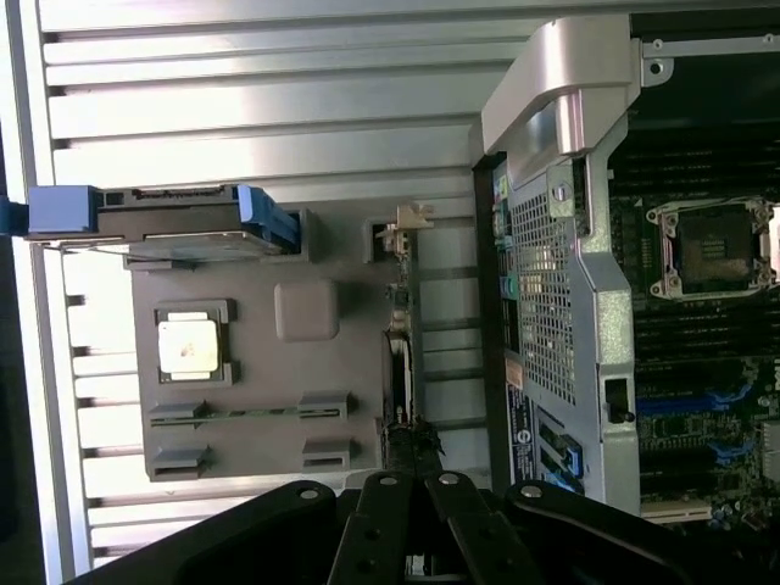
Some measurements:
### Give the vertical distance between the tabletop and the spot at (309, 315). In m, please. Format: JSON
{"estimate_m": 0.140}

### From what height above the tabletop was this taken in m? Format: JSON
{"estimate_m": 0.366}

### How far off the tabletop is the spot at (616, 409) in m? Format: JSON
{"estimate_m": 0.155}

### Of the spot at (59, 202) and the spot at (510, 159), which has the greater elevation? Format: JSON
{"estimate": "spot at (59, 202)"}

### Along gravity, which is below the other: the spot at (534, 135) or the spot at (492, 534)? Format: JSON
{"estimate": "spot at (534, 135)"}

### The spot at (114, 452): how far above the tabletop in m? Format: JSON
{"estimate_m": 0.000}

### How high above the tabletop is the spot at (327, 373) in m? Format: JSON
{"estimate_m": 0.000}

